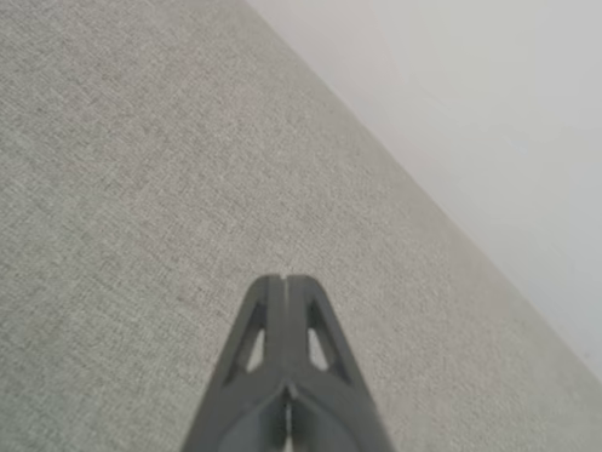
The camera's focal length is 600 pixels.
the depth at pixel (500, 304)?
463 mm
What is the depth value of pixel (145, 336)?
212 mm
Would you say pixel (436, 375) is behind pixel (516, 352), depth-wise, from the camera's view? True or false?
false
